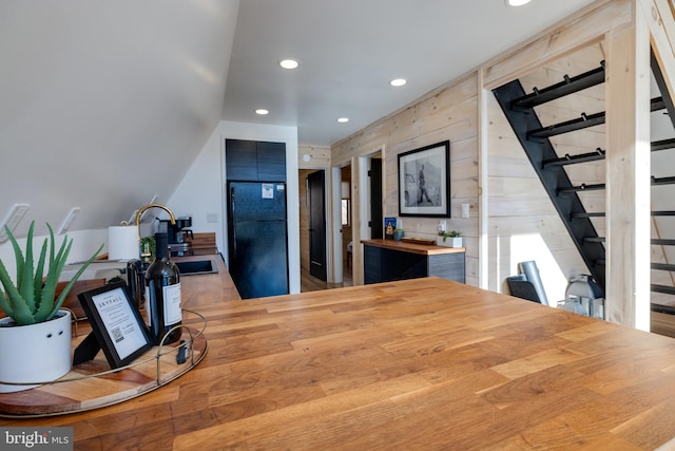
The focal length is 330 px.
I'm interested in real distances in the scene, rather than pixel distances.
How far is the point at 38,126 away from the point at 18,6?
1.38 feet

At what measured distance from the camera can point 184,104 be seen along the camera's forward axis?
6.81 feet

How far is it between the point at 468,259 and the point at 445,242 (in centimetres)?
25

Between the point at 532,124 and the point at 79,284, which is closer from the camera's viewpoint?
the point at 79,284

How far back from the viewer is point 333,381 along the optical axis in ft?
2.19

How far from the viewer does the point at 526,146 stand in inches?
109

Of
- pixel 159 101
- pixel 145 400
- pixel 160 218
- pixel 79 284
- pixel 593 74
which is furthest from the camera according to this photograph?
pixel 160 218

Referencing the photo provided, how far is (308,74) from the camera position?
2.85 m

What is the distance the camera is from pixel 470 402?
594 millimetres

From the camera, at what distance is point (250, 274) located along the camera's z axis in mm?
4273

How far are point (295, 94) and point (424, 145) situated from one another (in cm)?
144

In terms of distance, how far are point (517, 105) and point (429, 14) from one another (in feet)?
4.04

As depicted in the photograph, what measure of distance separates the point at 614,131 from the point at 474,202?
112 cm

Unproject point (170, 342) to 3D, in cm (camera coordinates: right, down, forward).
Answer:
(-41, 29, 79)

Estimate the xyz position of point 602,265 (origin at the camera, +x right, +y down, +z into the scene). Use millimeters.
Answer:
(2361, 357, 2904)

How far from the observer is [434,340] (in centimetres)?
87

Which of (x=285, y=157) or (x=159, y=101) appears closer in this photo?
(x=159, y=101)

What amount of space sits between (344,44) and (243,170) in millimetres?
2418

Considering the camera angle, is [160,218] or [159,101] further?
[160,218]

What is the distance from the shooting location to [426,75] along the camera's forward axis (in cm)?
292

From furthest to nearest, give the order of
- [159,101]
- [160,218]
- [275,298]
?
[160,218]
[159,101]
[275,298]

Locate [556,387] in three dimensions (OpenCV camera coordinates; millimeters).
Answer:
(432, 319, 645)

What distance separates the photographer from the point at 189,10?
50.6 inches
